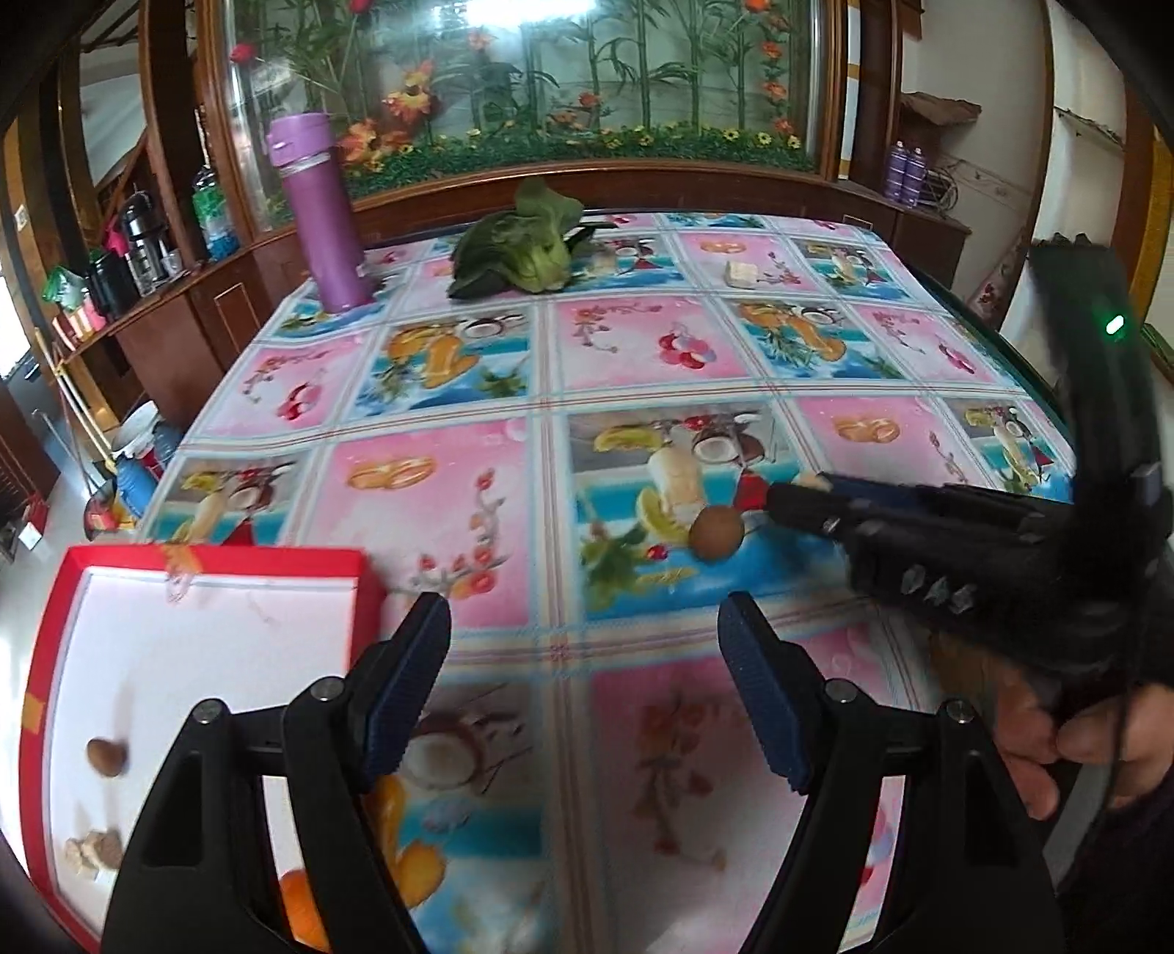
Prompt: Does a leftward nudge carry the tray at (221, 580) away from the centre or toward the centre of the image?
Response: away from the centre

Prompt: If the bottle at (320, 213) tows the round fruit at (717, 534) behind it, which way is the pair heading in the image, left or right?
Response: left

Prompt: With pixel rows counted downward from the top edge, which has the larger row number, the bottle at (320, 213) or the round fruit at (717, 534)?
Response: the round fruit

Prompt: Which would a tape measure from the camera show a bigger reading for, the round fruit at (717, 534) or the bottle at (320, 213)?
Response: the bottle

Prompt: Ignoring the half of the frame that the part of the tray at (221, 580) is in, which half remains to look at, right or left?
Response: right

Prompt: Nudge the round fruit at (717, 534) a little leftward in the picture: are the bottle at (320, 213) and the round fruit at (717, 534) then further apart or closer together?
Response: closer together

